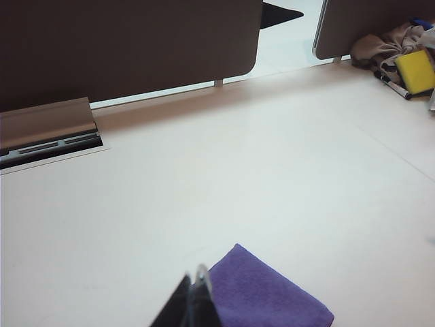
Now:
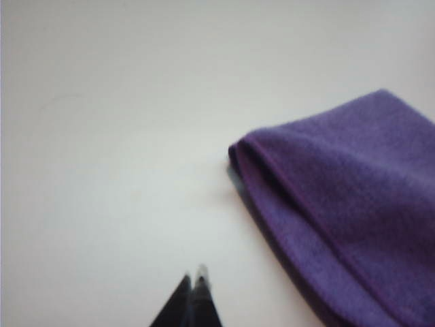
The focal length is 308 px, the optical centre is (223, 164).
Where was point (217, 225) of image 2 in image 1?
out of view
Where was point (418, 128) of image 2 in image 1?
[254, 272]
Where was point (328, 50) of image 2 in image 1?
[205, 215]
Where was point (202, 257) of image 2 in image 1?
out of view
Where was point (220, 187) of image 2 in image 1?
out of view
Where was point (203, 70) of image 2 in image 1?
[128, 262]
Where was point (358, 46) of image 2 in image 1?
[223, 204]
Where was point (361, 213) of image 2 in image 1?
out of view
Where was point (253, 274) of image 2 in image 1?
out of view
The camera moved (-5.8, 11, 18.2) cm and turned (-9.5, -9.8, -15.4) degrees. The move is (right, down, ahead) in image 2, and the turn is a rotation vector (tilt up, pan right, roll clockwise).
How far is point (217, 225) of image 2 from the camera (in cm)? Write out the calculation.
Same point in image 1: out of view, so can't triangulate
Estimated depth ~ 17.6 cm
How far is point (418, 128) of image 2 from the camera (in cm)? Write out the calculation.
Same point in image 1: (254, 272)
Lens distortion: small
Corrected for the turn = (254, 272) rotated by (9.5, 9.8, 15.4) degrees = (283, 231)
Parallax in x = 283 - 418 = -135 px
Pixels from centre = 283 - 223 = 60 px
Depth = (focal length * move right - pixels from centre * move ahead) / parallax = (308 * (-5.8) - 60 * 18.2) / (-135) = (-1786.4 - 1092) / (-135) = -2878.4 / (-135) = 21.3 cm
